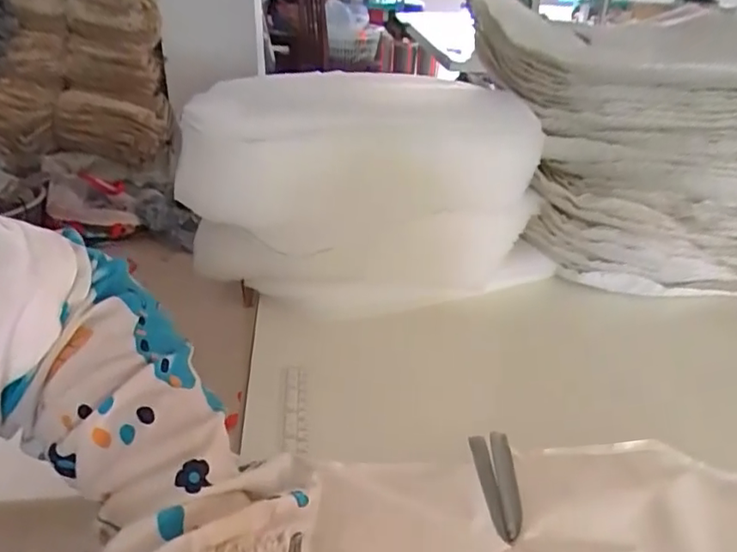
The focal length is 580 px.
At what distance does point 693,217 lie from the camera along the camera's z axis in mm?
501

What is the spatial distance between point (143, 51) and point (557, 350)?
2315 millimetres

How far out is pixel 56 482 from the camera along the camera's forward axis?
669 mm

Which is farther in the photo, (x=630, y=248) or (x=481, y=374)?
(x=481, y=374)

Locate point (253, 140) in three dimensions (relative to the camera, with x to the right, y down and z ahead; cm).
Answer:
(-8.3, -9.9, 42.4)

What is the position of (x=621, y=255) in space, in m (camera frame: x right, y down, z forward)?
(0.221, -0.018, 0.511)

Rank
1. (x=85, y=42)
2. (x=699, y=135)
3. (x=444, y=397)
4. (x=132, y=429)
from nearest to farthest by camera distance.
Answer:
(x=132, y=429)
(x=699, y=135)
(x=444, y=397)
(x=85, y=42)

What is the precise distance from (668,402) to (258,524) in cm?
51.3

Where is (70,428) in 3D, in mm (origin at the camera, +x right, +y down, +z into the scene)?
(-144, 74, 281)

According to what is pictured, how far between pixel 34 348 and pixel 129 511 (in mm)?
96

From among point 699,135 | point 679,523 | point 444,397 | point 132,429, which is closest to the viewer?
point 132,429

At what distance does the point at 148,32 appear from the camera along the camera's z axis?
2418 mm

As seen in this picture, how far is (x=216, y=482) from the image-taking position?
0.26 m

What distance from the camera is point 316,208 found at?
1.606 feet

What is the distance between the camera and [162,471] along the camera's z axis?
0.848ft

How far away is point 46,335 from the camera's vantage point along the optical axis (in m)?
0.29

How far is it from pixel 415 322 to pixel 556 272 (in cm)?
16.2

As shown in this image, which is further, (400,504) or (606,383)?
(606,383)

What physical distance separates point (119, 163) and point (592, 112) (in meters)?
2.35

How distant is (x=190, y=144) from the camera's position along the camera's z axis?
0.46m

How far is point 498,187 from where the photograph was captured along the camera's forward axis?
494 millimetres

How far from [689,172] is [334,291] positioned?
331 millimetres

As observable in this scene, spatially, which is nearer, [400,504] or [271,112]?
[400,504]
